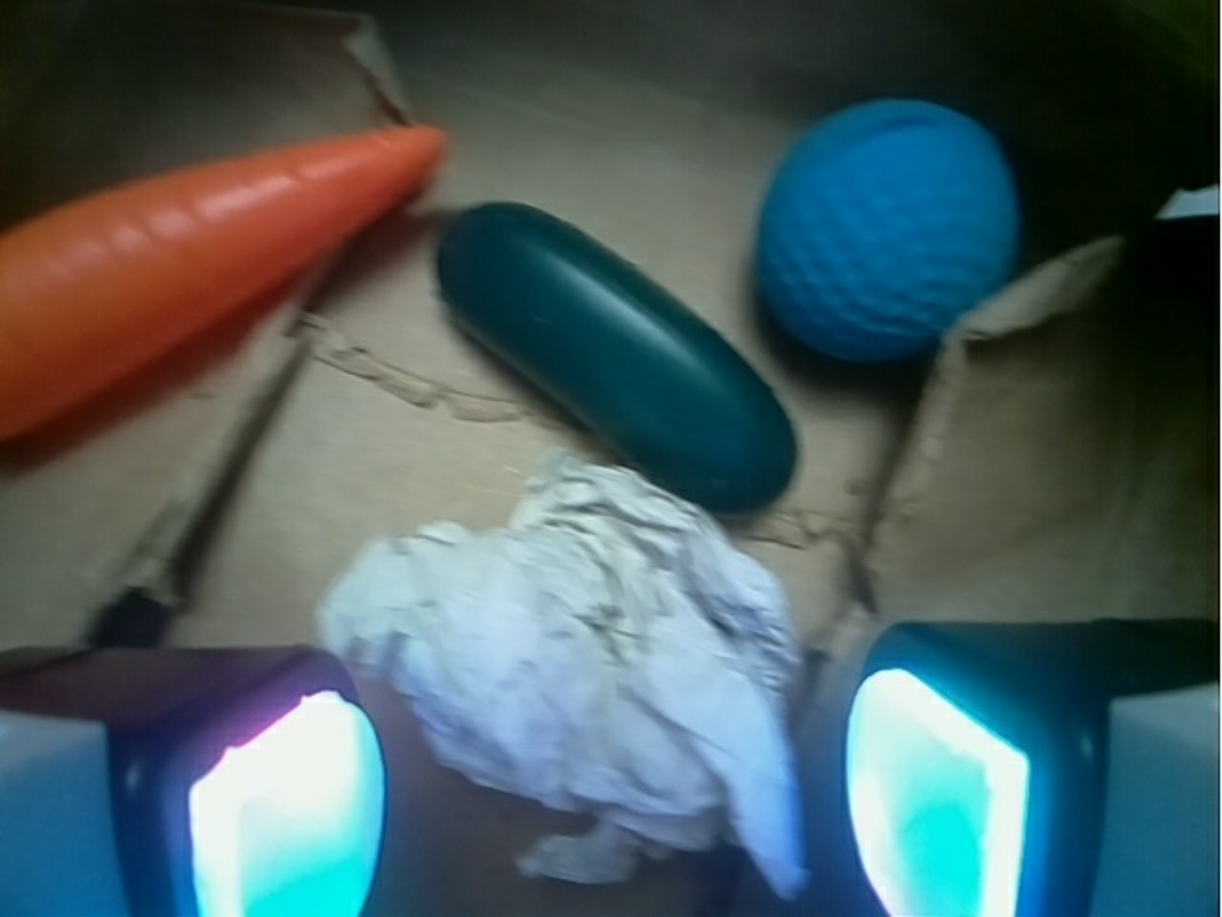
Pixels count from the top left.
(1) Along the image's horizontal, which way should someone push the orange carrot to move it toward the blue ball, left or right?
Solution: right
(2) For the orange carrot to be kept by the crop, which half of the frame should be trimmed off, right or left?
Solution: right
(3) If a grasp were aimed at the exact centre of this view, on which side of the gripper would the blue ball be, right or left?
Solution: right
